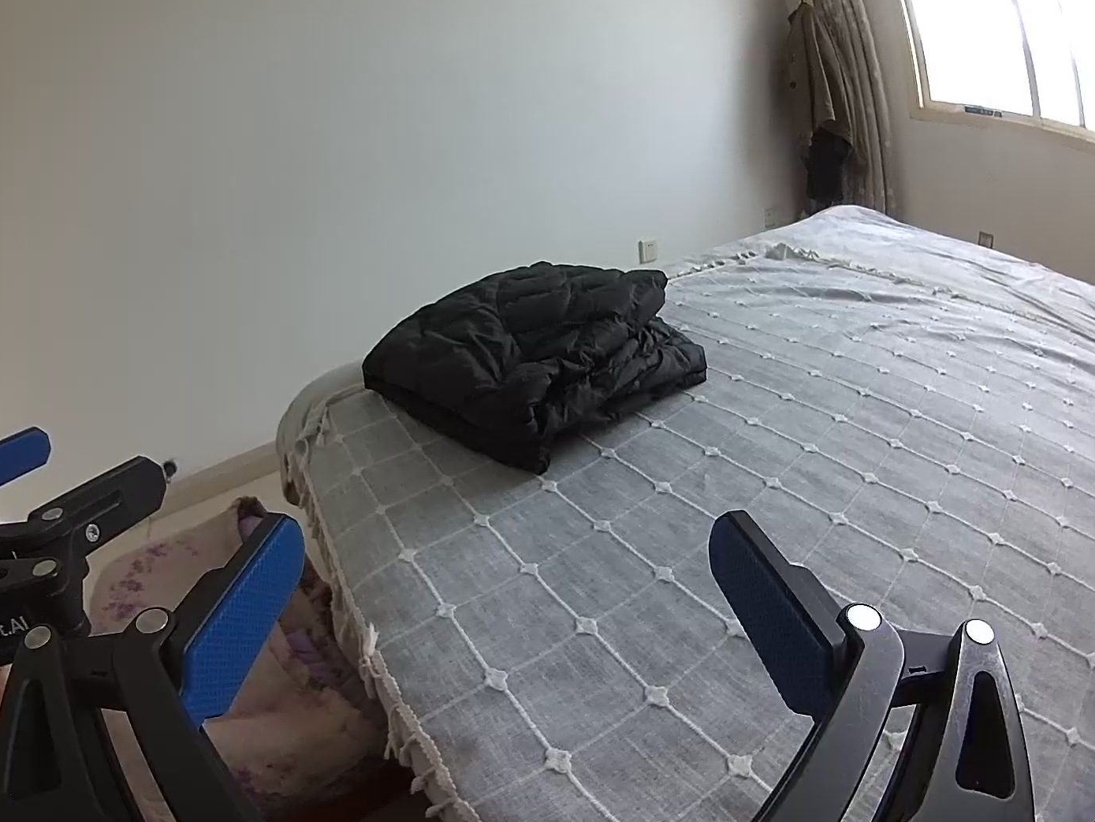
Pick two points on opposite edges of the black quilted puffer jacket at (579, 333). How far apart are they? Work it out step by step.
Actual size ~ 31.1 cm
Edge pixels: (425, 422), (665, 285)
Size in pixels = sqrt((665 - 425)**2 + (422 - 285)**2) = 276 px
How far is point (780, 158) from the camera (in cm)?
190.7
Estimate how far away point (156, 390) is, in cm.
114.3
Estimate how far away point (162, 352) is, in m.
1.117
